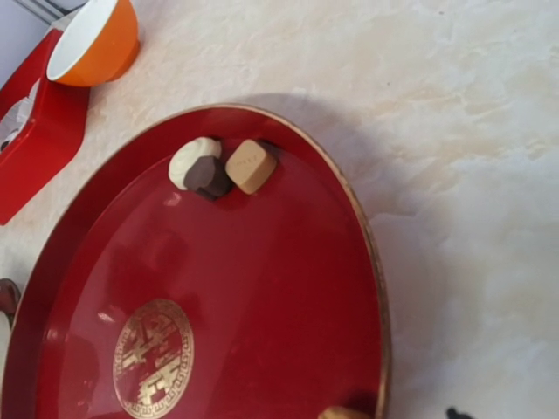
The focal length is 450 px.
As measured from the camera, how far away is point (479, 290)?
0.515 feet

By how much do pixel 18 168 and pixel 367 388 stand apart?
0.406m

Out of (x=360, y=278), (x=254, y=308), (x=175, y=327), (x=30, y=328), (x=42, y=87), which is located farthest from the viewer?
(x=42, y=87)

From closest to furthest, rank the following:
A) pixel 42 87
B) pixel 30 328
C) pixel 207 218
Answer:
pixel 207 218, pixel 30 328, pixel 42 87

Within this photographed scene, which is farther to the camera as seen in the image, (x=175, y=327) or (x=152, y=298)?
(x=152, y=298)

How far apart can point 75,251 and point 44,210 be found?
12.1 cm

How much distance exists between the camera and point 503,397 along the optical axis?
13.7 centimetres

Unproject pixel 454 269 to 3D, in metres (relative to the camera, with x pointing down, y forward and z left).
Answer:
(0.023, 0.166, -0.070)

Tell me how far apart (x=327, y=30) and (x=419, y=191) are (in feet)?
0.440

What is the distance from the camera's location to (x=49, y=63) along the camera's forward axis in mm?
428

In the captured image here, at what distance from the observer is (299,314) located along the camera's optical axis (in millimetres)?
196

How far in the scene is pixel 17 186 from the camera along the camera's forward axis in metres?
0.437

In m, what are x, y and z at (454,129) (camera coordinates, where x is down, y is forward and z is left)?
(-0.036, 0.189, -0.080)

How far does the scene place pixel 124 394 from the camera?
24.3 centimetres

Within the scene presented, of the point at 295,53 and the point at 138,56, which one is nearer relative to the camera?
the point at 295,53

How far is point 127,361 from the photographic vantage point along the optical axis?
0.252 meters

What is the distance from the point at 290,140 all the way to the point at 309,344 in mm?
101

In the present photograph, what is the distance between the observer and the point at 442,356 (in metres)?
0.156

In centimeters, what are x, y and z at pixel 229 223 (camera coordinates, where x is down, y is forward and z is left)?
(0.8, 24.7, 2.6)

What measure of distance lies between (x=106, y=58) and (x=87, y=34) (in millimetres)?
87

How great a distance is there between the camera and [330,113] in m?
0.238

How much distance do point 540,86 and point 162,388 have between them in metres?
0.237

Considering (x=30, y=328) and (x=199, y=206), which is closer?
(x=199, y=206)
